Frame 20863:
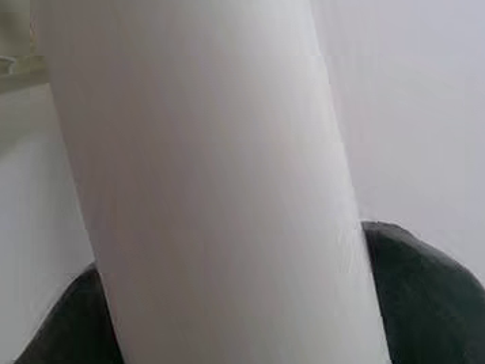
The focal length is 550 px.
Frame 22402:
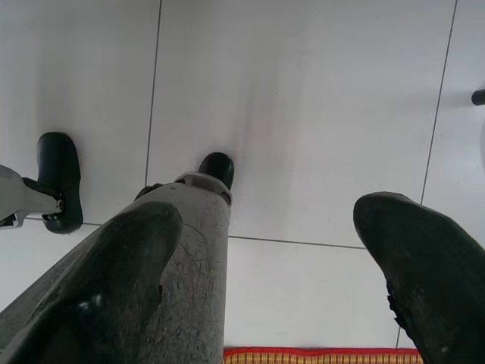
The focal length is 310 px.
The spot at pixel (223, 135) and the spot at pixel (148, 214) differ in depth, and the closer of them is the spot at pixel (148, 214).
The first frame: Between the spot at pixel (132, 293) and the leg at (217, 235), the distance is 0.5 inches.
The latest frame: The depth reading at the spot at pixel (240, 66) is 21.4 inches.
